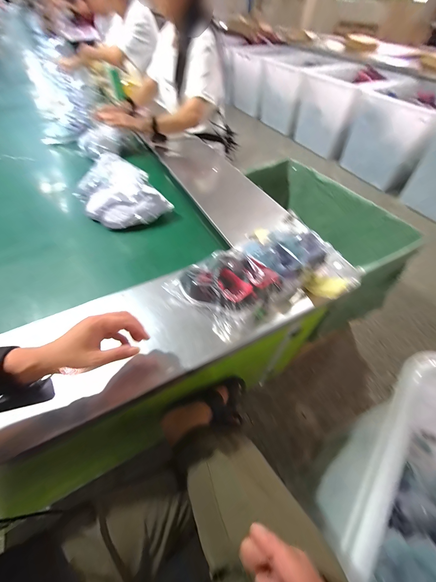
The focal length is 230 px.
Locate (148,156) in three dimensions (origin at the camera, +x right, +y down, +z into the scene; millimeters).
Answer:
(-321, -619, 1062)

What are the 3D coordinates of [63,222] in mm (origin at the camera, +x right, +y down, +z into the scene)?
(-494, -220, 736)

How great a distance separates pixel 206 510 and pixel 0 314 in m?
0.592

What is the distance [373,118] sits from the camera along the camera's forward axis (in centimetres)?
211.0

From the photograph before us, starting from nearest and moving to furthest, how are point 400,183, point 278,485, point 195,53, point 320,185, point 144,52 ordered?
point 278,485 < point 195,53 < point 320,185 < point 144,52 < point 400,183

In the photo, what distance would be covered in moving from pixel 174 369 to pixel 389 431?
42.0cm

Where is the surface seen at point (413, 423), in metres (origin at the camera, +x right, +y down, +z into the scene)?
(0.502, 0.340, 0.592)

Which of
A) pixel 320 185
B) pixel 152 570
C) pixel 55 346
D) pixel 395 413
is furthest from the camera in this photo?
pixel 320 185

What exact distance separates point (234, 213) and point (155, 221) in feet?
1.790

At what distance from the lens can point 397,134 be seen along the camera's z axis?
6.593ft

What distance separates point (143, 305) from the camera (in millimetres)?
527

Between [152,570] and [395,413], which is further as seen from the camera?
[395,413]

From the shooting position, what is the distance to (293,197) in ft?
3.965

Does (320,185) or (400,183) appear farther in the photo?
(400,183)

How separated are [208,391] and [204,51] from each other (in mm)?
1260

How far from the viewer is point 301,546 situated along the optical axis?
0.272 meters

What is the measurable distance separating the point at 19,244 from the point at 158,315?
509 mm

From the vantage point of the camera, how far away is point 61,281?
599 millimetres

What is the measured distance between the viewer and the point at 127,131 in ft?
3.296

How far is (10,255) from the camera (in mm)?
637

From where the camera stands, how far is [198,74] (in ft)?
3.061

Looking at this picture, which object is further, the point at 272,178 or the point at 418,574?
the point at 272,178

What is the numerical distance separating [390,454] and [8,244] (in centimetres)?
103.0
